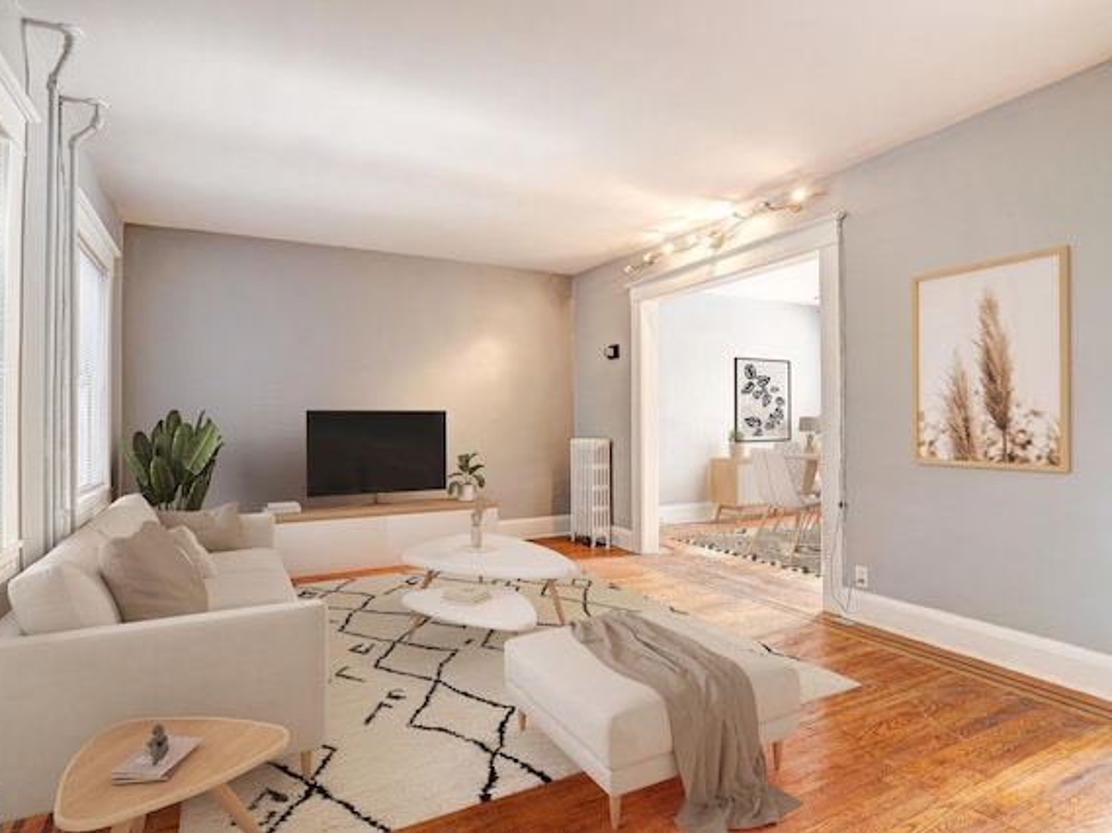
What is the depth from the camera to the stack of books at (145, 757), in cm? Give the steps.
Opposite edges: (111, 780), (200, 738)
Actual size across the view ≈ 22.8 cm
Size in the image = √((200 - 111)² + (780 - 738)²) = 98 px
Focal length ≈ 590 px
Distance = focal length × actual size / size in the image = 590 × 22.8 / 98 = 137.3 cm
